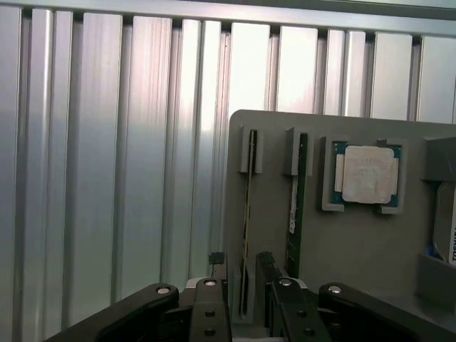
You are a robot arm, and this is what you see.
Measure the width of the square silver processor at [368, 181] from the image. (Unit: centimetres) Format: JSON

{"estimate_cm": 4.0}

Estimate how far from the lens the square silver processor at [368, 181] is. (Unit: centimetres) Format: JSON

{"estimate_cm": 21.1}

